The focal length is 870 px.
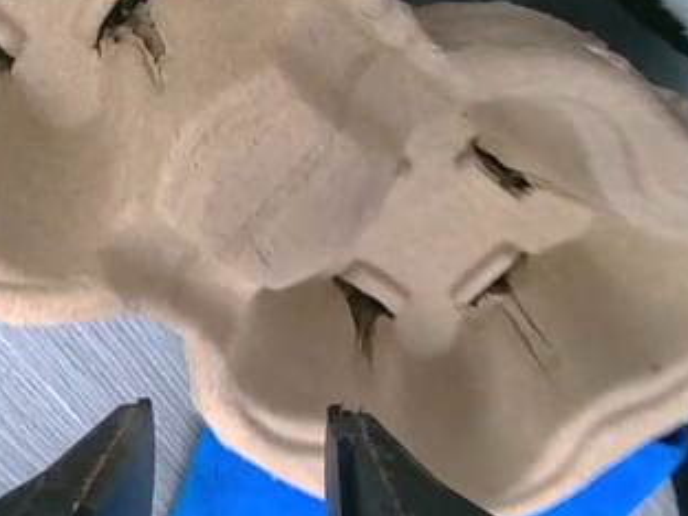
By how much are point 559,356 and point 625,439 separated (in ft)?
0.076

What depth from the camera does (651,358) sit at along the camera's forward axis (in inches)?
7.52

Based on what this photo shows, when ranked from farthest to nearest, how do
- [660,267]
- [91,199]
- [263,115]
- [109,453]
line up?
[660,267] > [91,199] > [263,115] > [109,453]

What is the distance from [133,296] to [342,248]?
1.55 inches

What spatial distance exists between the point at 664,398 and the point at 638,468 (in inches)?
4.10

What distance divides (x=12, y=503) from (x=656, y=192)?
0.125 m

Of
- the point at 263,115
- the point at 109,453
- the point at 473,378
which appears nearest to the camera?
the point at 109,453

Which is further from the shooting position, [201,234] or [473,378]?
[473,378]

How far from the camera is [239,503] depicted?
264mm

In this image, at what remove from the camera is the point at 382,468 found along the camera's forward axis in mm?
108

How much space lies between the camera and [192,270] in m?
0.162

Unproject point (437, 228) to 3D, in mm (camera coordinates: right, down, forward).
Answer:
(22, -7, 207)

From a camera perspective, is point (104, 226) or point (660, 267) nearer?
point (104, 226)

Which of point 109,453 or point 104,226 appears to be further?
point 104,226

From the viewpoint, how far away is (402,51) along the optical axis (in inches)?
5.55

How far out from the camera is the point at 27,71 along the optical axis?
167mm

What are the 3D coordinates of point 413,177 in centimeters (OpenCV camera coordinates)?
(1.5, -1.8, 19.8)

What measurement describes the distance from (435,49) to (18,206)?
0.078 metres

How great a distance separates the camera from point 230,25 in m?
0.147

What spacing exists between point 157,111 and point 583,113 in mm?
72

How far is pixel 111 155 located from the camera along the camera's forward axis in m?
0.164

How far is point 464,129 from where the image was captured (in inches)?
7.62

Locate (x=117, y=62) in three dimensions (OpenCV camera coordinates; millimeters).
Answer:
(-43, -37, 164)
